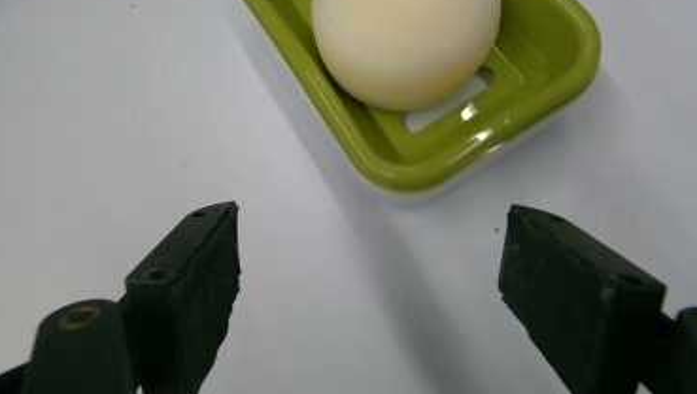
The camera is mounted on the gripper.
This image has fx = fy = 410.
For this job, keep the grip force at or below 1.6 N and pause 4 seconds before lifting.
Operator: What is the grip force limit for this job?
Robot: The grip force limit is 1.6 N.
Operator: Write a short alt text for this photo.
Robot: A smooth cream-colored object sits in a green dish on a white surface, with two dark gripper fingers in front.
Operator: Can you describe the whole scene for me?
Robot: A robot gripper's two dark fingers reach in from the lower corners over a plain white surface. Beyond them is a glossy green dish with rounded corners and slots in its base, holding a smooth, pale rounded item. Soft shadows fall across the surface.
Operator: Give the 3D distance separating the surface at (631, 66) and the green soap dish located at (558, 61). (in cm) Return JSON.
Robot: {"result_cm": 4.2}
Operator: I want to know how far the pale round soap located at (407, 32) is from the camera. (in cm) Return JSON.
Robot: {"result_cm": 13.6}
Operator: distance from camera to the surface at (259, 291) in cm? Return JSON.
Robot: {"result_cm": 16.8}
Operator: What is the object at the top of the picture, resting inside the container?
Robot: A pale, rounded object like soap
